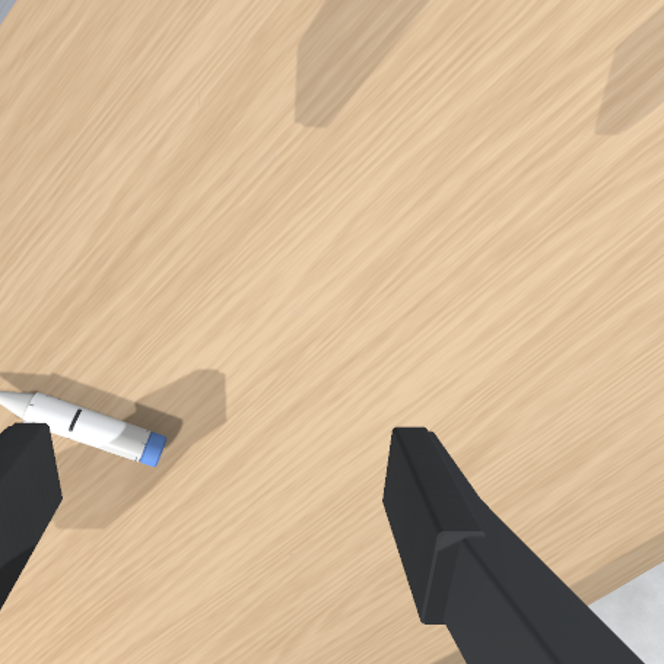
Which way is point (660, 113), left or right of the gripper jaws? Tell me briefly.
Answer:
I'm going with right.
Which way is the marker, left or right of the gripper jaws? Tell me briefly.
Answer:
I'm going with left.
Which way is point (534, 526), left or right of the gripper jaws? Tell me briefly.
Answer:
I'm going with right.
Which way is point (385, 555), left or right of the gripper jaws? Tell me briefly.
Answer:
I'm going with right.
